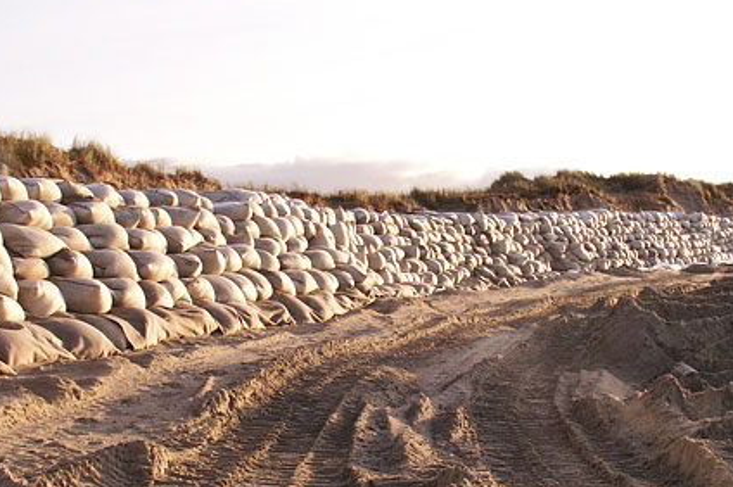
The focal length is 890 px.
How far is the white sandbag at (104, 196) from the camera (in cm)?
876.6
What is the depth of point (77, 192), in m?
8.520
